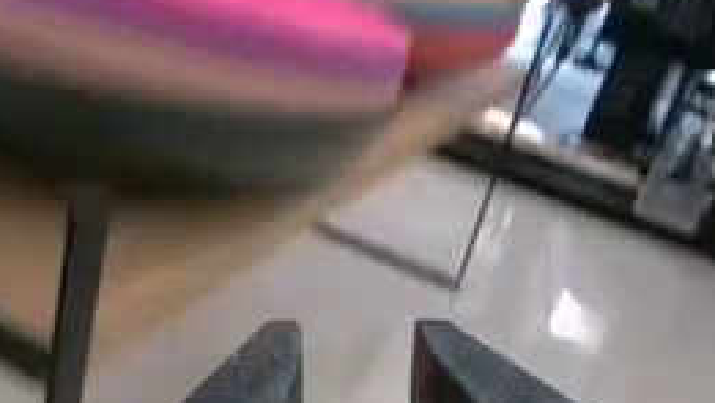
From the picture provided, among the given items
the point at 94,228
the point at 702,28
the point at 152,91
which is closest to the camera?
the point at 94,228

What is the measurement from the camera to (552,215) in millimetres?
783

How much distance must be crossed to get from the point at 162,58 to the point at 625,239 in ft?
2.086

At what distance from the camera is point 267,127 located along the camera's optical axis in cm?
22.5

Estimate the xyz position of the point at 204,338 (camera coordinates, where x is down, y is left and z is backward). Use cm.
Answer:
(7.3, 8.3, -46.7)

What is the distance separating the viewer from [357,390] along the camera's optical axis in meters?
0.461

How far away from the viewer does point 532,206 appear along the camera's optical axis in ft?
2.580

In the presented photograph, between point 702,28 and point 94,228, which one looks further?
point 702,28

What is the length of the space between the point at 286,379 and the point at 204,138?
137mm

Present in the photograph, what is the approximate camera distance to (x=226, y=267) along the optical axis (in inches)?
9.36

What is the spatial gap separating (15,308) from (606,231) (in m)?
0.658

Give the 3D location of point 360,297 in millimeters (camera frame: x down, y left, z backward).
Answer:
(60, 0, -555)

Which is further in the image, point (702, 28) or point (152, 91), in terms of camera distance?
point (702, 28)

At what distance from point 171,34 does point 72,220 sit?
0.055 m

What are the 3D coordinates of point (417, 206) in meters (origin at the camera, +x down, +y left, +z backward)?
(0.005, -0.046, -0.719)

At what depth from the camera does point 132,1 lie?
190 mm

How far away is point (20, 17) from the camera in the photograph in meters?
0.179

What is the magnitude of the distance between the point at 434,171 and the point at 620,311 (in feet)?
0.768

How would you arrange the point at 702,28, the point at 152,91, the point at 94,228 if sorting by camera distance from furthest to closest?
1. the point at 702,28
2. the point at 152,91
3. the point at 94,228

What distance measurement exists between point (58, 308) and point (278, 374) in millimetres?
94

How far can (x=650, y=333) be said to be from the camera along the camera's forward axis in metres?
0.610

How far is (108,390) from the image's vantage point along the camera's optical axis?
0.408m
